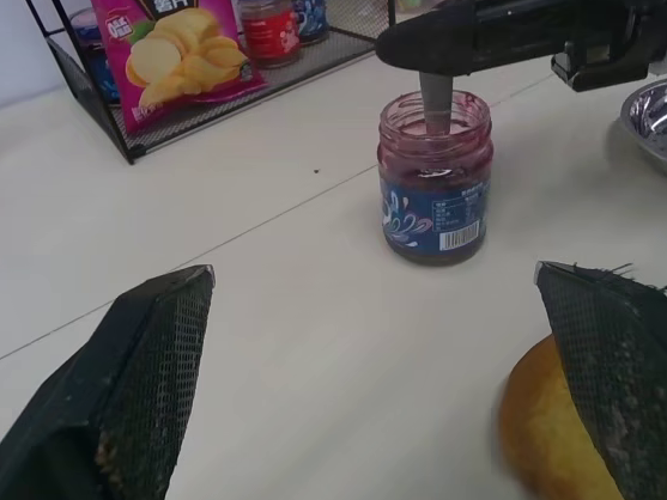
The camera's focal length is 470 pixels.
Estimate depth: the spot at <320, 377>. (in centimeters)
22.3 cm.
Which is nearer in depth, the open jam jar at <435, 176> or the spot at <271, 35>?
The open jam jar at <435, 176>.
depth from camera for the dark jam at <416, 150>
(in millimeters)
217 mm.
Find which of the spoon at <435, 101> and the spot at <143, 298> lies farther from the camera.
The spoon at <435, 101>.
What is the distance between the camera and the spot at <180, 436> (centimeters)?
8.1 cm.
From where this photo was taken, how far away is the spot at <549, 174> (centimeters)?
30.9 cm.
